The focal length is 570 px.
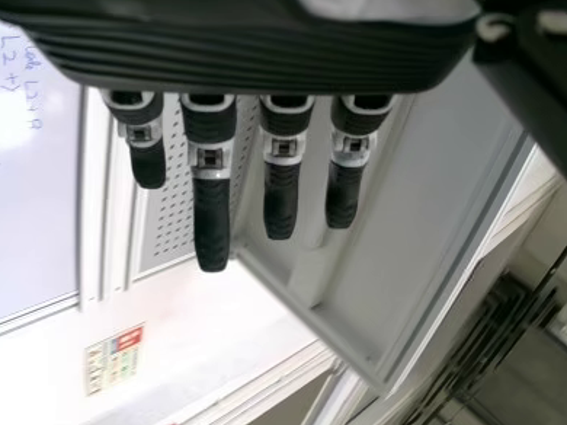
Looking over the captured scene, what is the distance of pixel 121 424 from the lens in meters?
1.367

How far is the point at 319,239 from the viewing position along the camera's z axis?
969 millimetres

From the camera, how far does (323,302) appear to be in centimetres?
101.2

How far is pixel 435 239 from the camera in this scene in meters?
0.811
